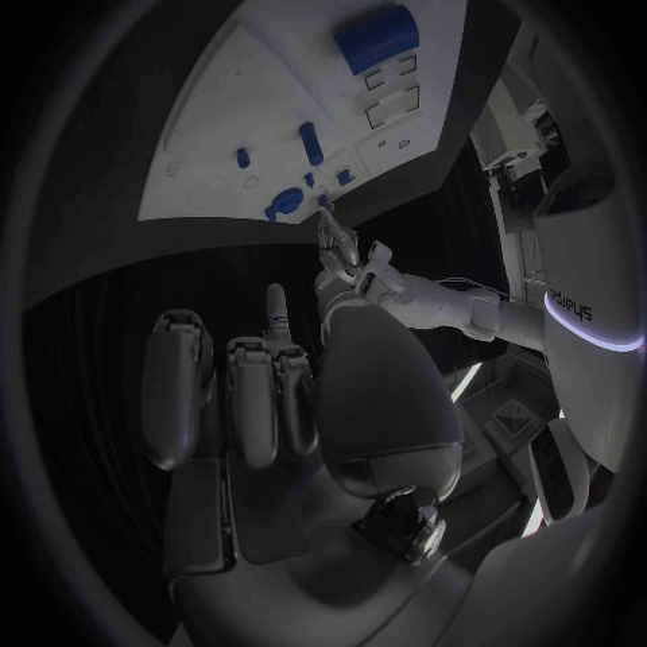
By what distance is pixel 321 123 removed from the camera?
0.16 meters

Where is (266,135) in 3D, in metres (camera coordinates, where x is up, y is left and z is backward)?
(0.156, 0.055, -0.144)

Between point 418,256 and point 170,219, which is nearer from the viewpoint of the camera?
point 170,219

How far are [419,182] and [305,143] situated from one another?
1.652 ft

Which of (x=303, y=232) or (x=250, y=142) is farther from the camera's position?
(x=303, y=232)

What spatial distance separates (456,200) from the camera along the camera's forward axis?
988mm

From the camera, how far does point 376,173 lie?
33.9 cm

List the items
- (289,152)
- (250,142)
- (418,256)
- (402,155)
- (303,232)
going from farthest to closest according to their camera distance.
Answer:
(418,256), (303,232), (402,155), (289,152), (250,142)

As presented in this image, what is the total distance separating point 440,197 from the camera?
1028 mm

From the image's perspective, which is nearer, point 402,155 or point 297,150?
point 297,150

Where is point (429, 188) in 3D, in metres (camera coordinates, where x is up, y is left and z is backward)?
(0.404, -0.412, -0.533)

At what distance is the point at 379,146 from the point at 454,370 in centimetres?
150.3

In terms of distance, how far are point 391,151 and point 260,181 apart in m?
0.24

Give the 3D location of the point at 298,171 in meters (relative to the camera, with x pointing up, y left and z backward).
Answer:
(0.197, 0.034, -0.256)

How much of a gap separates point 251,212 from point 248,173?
11.1cm

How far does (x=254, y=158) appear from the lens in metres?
0.17

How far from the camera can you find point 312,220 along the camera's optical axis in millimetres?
511

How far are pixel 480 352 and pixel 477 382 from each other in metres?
1.73

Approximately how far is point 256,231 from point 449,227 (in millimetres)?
1326

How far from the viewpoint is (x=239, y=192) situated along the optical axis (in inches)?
9.28

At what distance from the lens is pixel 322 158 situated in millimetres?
162

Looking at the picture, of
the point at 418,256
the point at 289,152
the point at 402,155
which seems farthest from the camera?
the point at 418,256

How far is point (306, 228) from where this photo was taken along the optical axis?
566 millimetres
